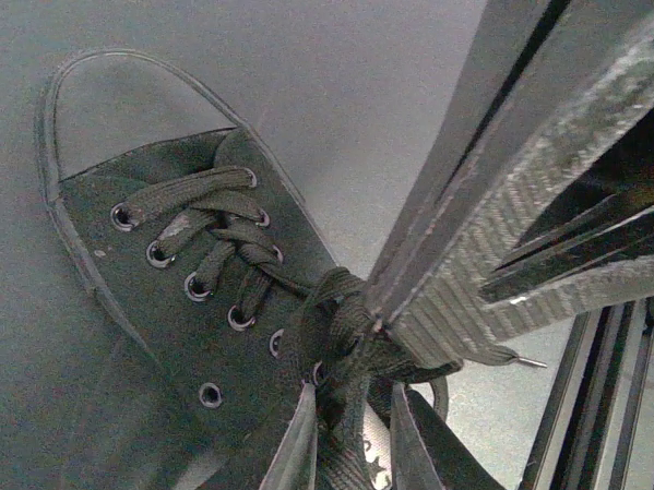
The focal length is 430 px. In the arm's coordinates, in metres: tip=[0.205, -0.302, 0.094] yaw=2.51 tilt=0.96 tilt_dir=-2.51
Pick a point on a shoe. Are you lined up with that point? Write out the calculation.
Shoe: at (164, 295)
Going straight down, the gripper lands at: (353, 413)
Gap right in the image: about -0.046 m
Gap up in the image: about 0.037 m
Image right, in the arm's axes = (cos(yaw), sin(yaw)) = (cos(2.51), sin(2.51)) = (-0.807, 0.590)
Image up, in the arm's axes = (-sin(yaw), cos(yaw)) = (-0.590, -0.807)
Move = gap right * image right + gap up * image up = -0.046 * (-0.807, 0.590) + 0.037 * (-0.590, -0.807) = (0.015, -0.057) m
Goal = tip + move = (0.205, -0.302) + (0.015, -0.057) = (0.220, -0.359) m
Length of the move = sqrt(0.015^2 + (-0.057)^2) = 0.059 m
Lined up (within 0.02 m)? 0.059 >= 0.02, so no
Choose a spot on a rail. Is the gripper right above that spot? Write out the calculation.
Rail: at (611, 415)
Going straight down, the gripper lands at: (353, 413)
Gap right in the image: about 0.199 m
Gap up in the image: about 0.019 m
Image right, in the arm's axes = (cos(yaw), sin(yaw)) = (cos(2.51), sin(2.51)) = (-0.807, 0.590)
Image up, in the arm's axes = (-sin(yaw), cos(yaw)) = (-0.590, -0.807)
Move = gap right * image right + gap up * image up = 0.199 * (-0.807, 0.590) + 0.019 * (-0.590, -0.807) = (-0.172, 0.102) m
Goal = tip + move = (0.205, -0.302) + (-0.172, 0.102) = (0.033, -0.200) m
Length of the move = sqrt((-0.172)^2 + 0.102^2) = 0.200 m
Lined up (within 0.02 m)? 0.200 >= 0.02, so no
